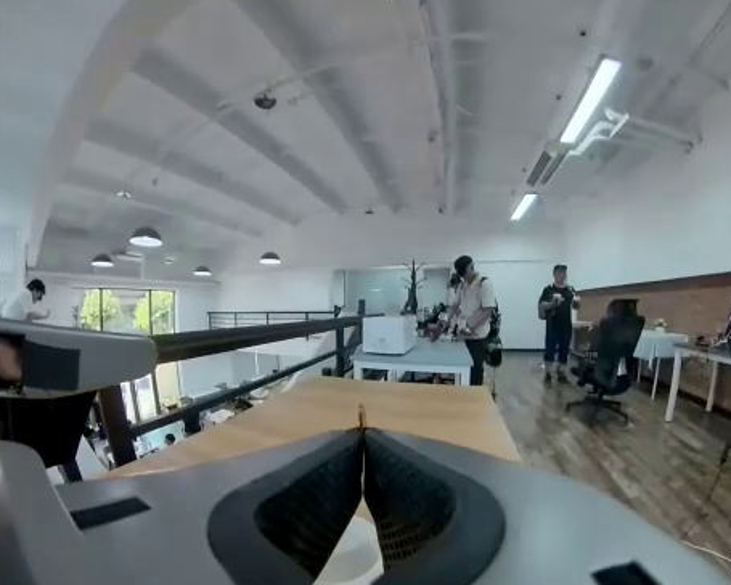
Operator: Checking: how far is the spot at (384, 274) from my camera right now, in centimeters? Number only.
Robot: 618.9
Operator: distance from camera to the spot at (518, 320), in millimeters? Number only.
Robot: 4809
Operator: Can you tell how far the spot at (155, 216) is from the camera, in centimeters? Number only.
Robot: 468.5
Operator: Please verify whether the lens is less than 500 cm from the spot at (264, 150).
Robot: yes
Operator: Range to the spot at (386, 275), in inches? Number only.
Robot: 243.0
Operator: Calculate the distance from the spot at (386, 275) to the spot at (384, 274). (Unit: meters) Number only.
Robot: 0.060
